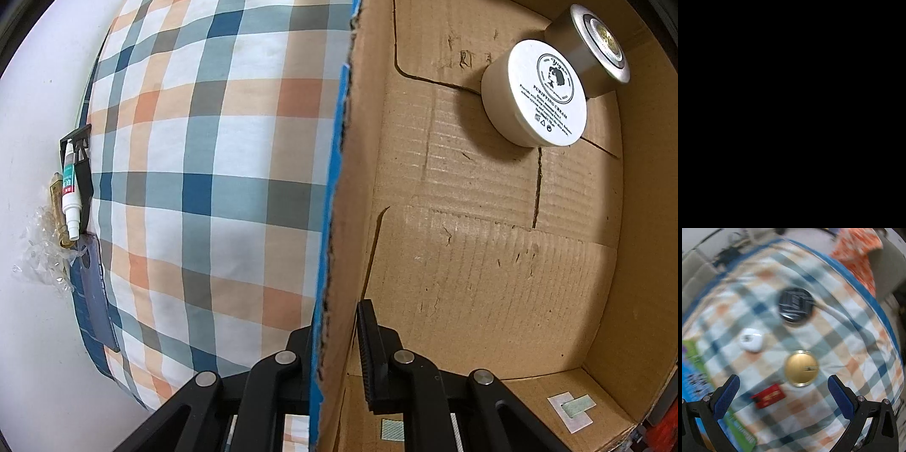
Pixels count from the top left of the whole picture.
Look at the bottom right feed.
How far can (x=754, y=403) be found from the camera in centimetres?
19.3

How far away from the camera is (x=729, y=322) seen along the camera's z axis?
222 millimetres

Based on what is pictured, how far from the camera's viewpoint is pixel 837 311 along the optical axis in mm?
209

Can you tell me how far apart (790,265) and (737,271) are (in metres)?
0.15

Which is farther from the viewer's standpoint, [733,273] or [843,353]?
[733,273]

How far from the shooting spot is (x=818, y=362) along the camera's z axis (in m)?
0.20

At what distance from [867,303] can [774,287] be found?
23.8 centimetres

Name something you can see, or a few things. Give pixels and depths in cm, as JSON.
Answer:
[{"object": "gold round lid", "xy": [801, 367], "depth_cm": 18.9}, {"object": "small red box", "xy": [769, 396], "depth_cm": 19.3}, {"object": "plaid bed sheet", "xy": [844, 348], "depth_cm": 20.1}, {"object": "white round case", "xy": [751, 340], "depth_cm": 20.4}, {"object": "black round tin", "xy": [796, 304], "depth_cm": 20.1}]

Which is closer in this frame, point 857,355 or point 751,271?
point 857,355

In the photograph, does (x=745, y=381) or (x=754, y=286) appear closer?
(x=745, y=381)

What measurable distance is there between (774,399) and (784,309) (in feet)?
0.60

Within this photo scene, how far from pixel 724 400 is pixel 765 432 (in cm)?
21.2

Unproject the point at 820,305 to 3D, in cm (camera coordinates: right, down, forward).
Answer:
(5.7, -7.4, 21.3)

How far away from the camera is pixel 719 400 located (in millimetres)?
56

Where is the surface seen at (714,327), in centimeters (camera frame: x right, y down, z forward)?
(-20.7, -3.6, 22.0)

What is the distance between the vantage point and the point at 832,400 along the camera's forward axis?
18.8 centimetres

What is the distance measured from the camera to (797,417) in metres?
0.18

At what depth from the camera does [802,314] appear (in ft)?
0.66
